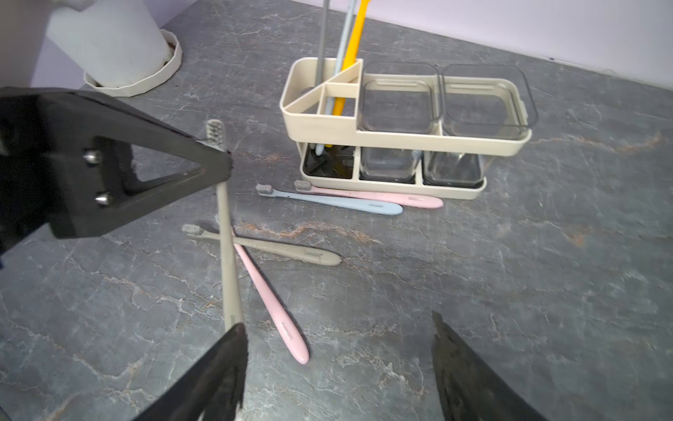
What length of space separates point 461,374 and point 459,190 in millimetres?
241

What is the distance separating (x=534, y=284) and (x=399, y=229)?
0.146 m

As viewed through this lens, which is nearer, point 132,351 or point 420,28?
point 132,351

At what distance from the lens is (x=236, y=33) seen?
0.485m

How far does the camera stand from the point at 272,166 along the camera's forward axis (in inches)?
13.07

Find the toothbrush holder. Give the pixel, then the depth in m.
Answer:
(437, 141), 0.220 m

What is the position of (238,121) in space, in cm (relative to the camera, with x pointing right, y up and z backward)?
(-15.9, 12.3, -37.5)

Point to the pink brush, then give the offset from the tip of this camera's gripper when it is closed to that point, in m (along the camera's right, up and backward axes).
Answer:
(382, 198), offset (0.055, 0.058, -0.198)

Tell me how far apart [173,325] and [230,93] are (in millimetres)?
336

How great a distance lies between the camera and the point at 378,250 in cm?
27.2

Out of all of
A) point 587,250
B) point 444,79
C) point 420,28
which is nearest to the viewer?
point 444,79

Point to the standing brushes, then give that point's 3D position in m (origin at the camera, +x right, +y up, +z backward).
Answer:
(353, 48), at (0.014, 0.132, -0.214)

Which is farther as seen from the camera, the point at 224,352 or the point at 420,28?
the point at 420,28

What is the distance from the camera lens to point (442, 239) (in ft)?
0.899

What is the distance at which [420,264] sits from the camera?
0.864 ft

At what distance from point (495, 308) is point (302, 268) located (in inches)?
8.07

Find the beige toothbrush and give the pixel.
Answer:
(230,276)

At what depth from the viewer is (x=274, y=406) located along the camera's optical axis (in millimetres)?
213

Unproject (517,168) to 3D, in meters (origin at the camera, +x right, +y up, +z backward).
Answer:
(0.237, 0.044, -0.311)

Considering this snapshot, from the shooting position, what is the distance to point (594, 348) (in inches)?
8.70

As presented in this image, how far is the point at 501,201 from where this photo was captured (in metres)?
0.292
